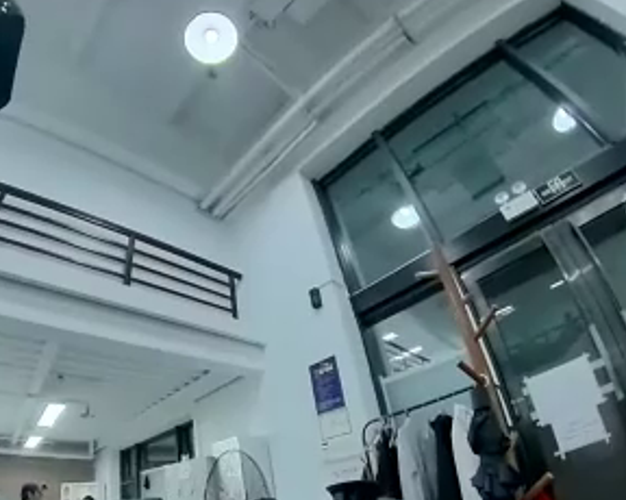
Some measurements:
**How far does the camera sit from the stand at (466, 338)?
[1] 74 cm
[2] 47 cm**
[1] 74 cm

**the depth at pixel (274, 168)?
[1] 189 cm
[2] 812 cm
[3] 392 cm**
[3] 392 cm

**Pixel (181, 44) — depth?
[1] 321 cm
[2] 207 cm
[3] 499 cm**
[1] 321 cm

